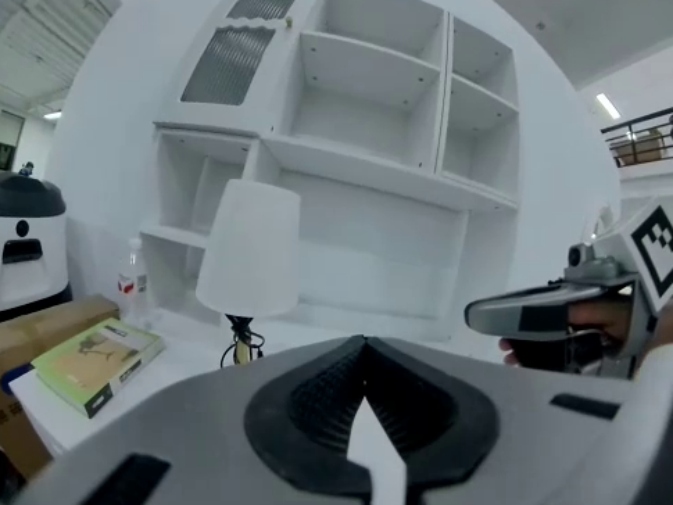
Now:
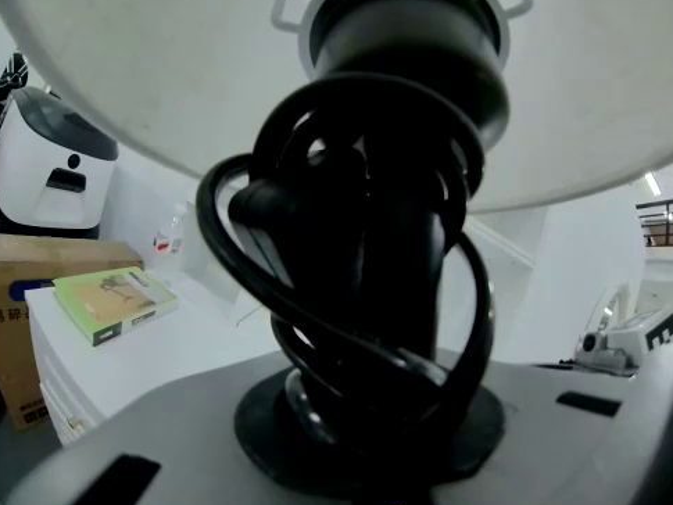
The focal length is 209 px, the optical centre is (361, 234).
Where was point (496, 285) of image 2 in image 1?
[483, 234]
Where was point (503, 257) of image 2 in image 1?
[485, 204]
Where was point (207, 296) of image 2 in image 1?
[192, 325]
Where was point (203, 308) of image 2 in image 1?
[191, 340]
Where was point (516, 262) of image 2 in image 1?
[500, 207]
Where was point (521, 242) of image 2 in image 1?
[499, 185]
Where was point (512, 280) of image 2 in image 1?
[499, 226]
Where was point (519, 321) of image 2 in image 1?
[516, 264]
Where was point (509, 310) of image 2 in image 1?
[504, 256]
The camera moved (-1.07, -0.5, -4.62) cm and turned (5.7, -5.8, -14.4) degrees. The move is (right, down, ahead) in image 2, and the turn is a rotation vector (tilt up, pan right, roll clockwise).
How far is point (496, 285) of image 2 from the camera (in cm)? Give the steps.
In image 1: (483, 234)
Lens distortion: too large to triangulate
Depth by eye: about 64.8 cm
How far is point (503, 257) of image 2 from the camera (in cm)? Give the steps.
In image 1: (485, 204)
Lens distortion: too large to triangulate
Depth by eye: about 57.5 cm
